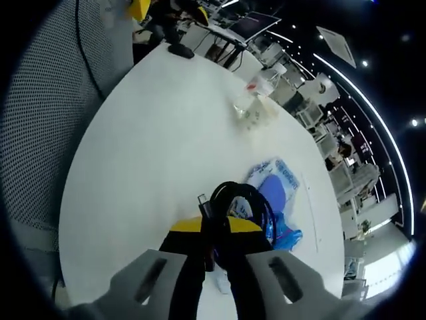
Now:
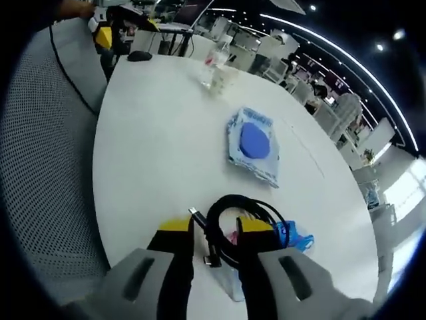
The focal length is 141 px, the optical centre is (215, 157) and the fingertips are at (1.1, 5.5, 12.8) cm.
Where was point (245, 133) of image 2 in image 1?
[266, 185]
